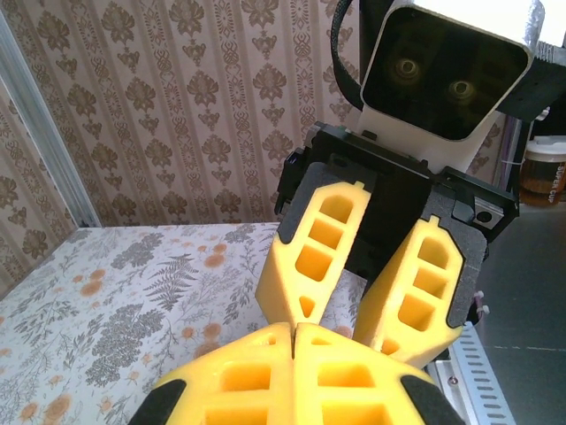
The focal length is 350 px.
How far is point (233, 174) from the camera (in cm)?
81.0
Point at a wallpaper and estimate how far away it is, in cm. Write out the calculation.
Position in the image: (181, 101)
Opposite edges: (51, 112), (353, 112)
Span in the image = 353 - 51 = 302 px
Actual span: about 67.6 cm
Depth = focal length * actual span / span in the image = 350 * 67.6 / 302 = 78.3 cm
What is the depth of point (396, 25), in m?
0.103
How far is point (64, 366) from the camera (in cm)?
51.3
